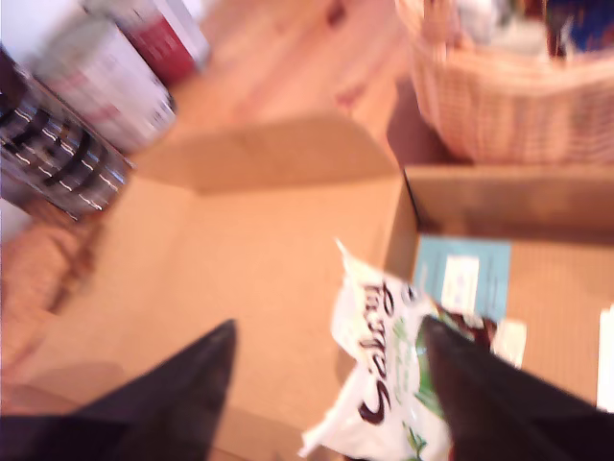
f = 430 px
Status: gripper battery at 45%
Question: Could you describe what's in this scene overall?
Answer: Two dark gripper fingers reach toward a white bag with dark script lettering and green leaf patterns, over an open cardboard container. A woven basket stands on the wooden surface behind it, and blurry can-like cylinders are at the upper left.

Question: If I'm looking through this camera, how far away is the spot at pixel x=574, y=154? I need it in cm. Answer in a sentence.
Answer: The spot at pixel x=574, y=154 is at a depth of 25.8 centimeters.

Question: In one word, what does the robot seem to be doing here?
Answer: Packing

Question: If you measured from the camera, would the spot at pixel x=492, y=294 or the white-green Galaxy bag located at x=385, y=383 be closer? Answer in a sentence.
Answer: Of the white-green Galaxy bag located at x=385, y=383 and the spot at pixel x=492, y=294, the one nearer the lens is the white-green Galaxy bag located at x=385, y=383.

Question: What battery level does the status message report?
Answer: 45%

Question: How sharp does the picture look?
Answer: Soft and blurry

